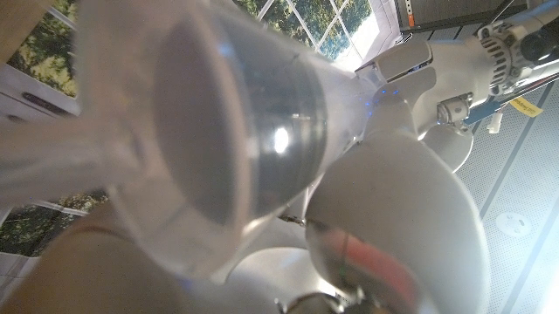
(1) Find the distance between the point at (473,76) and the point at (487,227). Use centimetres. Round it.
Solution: 142 centimetres
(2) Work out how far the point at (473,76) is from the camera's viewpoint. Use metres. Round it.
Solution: 0.17 metres
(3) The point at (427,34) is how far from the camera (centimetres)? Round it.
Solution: 168 centimetres
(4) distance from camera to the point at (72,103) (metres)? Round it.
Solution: 0.39 metres
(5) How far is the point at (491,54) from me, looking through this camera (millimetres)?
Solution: 166 millimetres
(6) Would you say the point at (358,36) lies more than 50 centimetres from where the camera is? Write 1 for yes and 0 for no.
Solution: 1
